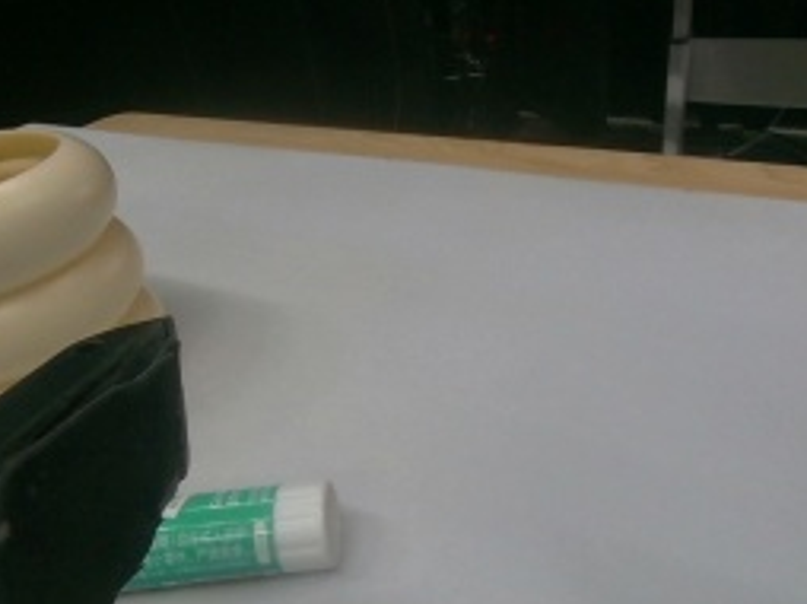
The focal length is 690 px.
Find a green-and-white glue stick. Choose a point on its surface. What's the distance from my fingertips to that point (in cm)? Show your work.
Where the fingertips would meet: pixel (505, 348), depth ~ 11.2 cm
Green-and-white glue stick: pixel (262, 529), depth ~ 19.3 cm
Forward = object depth - fingertip depth = 19.3 - 11.2 = 8.1 cm
Right of the fingertips ~ -6.1 cm
Down from the fingertips ~ 5.5 cm
Straight-line distance = sqrt(forward**2 + right**2 + down**2) = sqrt(8.1**2 + (-6.1)**2 + 5.5**2) = 11.5 cm
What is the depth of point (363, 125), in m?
1.626
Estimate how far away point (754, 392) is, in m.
0.250
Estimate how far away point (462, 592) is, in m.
0.194
